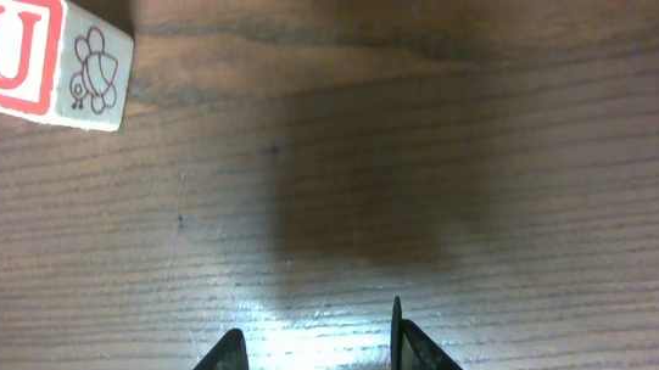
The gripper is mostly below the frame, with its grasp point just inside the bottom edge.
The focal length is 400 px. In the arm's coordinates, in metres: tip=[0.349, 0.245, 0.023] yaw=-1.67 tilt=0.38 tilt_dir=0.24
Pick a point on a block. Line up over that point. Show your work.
Block: at (39, 61)
Going straight down, the gripper lands at: (324, 318)
Gap right in the image ~ -0.067 m
Gap up in the image ~ 0.074 m
Image right, in the arm's axes = (cos(yaw), sin(yaw)) = (cos(-1.67), sin(-1.67)) = (-0.099, -0.995)
Image up, in the arm's axes = (-sin(yaw), cos(yaw)) = (0.995, -0.099)
Move = gap right * image right + gap up * image up = -0.067 * (-0.099, -0.995) + 0.074 * (0.995, -0.099) = (0.080, 0.059) m
New position = tip + move = (0.349, 0.245) + (0.080, 0.059) = (0.429, 0.304) m
Distance to move = sqrt(0.080**2 + 0.059**2) = 0.099 m
Lined up before moving (within 0.02 m)? 0.099 >= 0.02, so no
